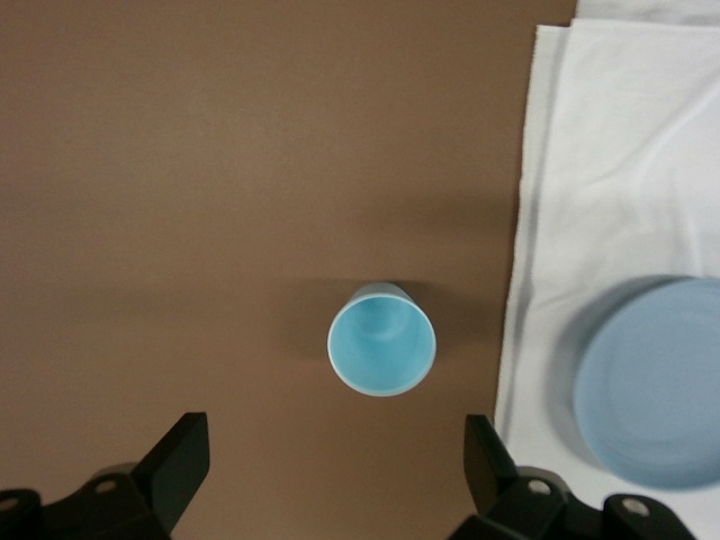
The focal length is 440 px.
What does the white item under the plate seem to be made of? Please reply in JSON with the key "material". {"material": "fabric"}
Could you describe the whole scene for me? A light blue cup stands on a plain brown surface, seen from above. To the right, a round blue plate rests on a white cloth and is partly cut off by the edge of the photo. Two black gripper fingers reach in from the bottom.
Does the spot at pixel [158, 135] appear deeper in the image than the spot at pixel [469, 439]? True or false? True.
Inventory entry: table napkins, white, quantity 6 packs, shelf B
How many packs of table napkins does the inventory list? 6 packs
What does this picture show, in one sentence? It shows a robot gripper's view of a light blue cup on a brown surface, next to a blue plate on a white cloth.
